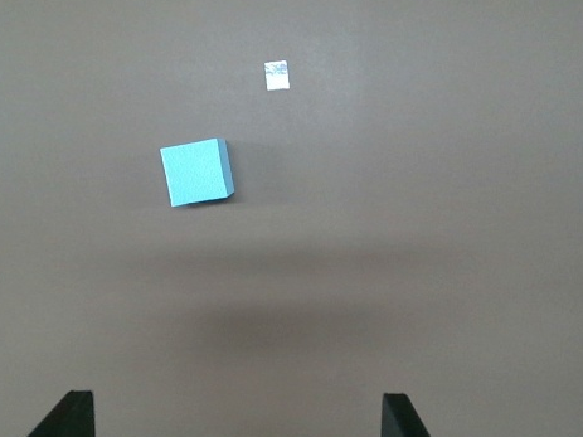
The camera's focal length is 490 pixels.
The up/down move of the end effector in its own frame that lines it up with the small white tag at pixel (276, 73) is 18.6 cm up.
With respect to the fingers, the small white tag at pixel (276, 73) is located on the right.
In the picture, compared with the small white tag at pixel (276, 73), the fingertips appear lower.
